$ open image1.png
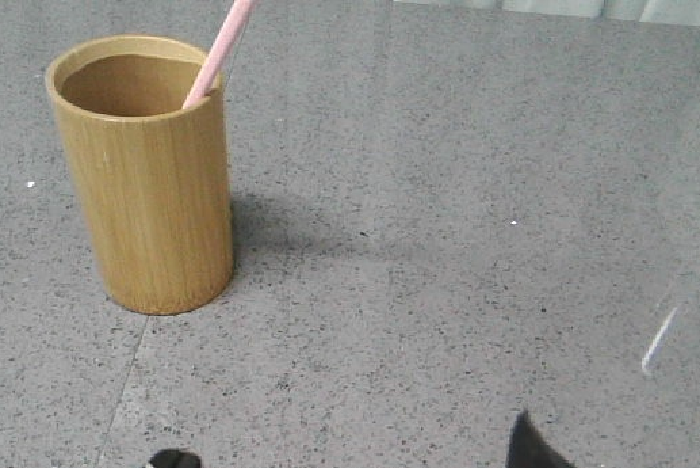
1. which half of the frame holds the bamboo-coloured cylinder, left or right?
left
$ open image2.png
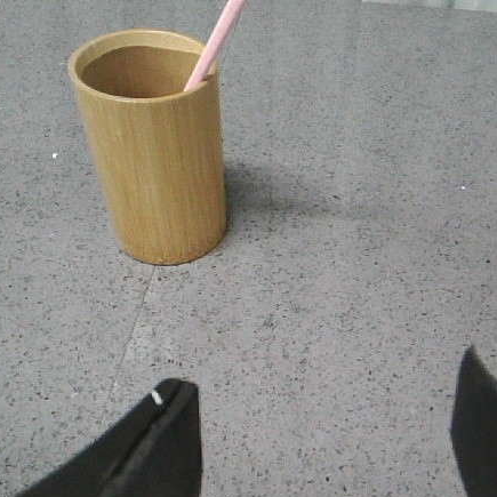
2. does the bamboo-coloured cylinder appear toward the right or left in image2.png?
left
